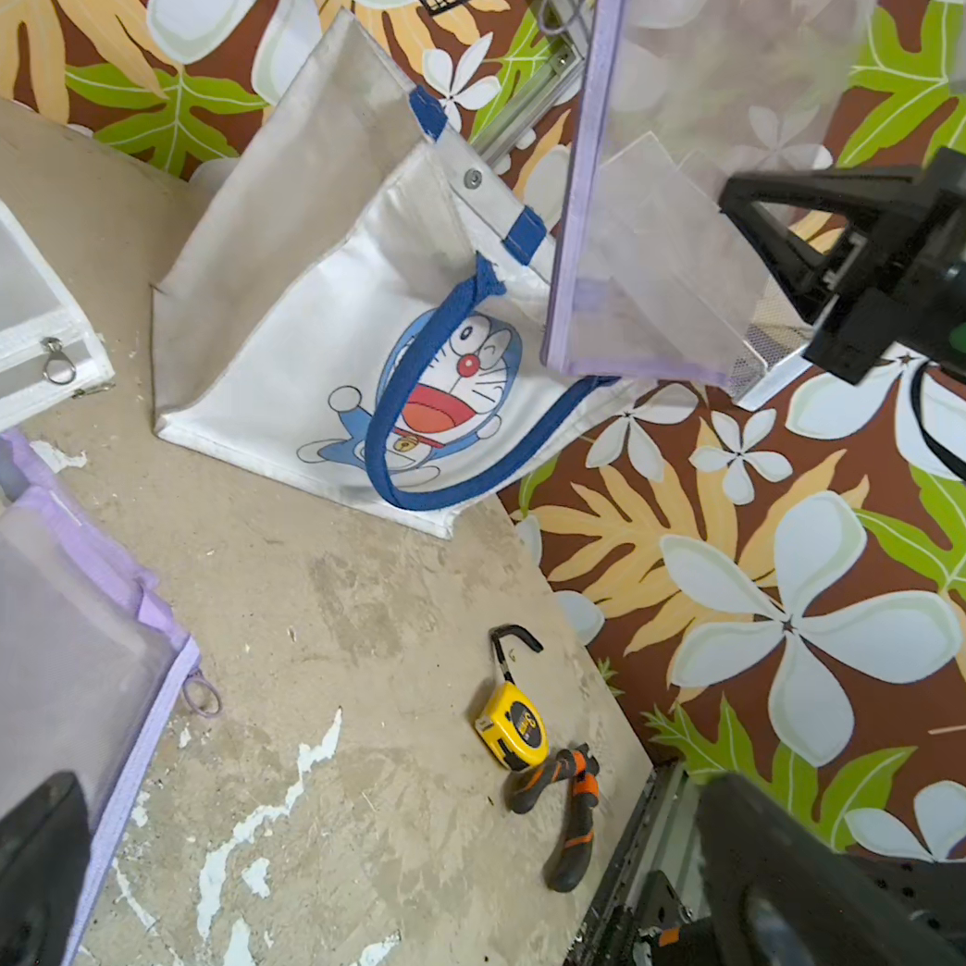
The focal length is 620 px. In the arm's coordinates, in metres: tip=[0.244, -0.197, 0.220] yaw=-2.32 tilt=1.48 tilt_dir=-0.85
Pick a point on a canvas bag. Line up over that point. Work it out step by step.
Canvas bag: at (348, 237)
Spot straight below the gripper: below the picture
Offset right in the picture ~ -0.016 m
Offset up in the picture ~ 0.295 m
Picture right, in the arm's axes = (cos(yaw), sin(yaw)) = (cos(-2.32), sin(-2.32)) = (-0.681, -0.732)
Picture up, in the arm's axes = (-sin(yaw), cos(yaw)) = (0.732, -0.681)
Move = offset right * picture right + offset up * picture up = -0.016 * (-0.681, -0.732) + 0.295 * (0.732, -0.681) = (0.227, -0.189) m
Goal = tip + move = (0.244, -0.197) + (0.227, -0.189) = (0.471, -0.386) m
Distance to move = sqrt(0.227**2 + (-0.189)**2) = 0.295 m
Lined up to begin with (within 0.02 m)? 0.295 >= 0.02, so no
